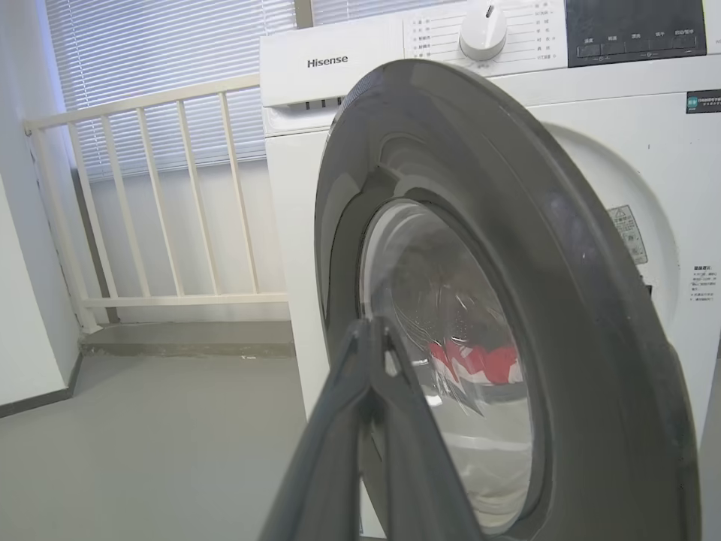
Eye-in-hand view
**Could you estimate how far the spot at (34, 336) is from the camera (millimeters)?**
Maybe 1143 mm.

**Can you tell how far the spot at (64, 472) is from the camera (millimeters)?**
Looks like 880 mm.

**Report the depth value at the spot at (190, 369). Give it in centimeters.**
I'd say 131.0 cm.

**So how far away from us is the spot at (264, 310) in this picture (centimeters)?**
Looks like 142.3 cm.

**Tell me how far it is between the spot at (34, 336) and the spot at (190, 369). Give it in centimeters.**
That's roughly 45.9 cm.

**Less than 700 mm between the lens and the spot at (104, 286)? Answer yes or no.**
no

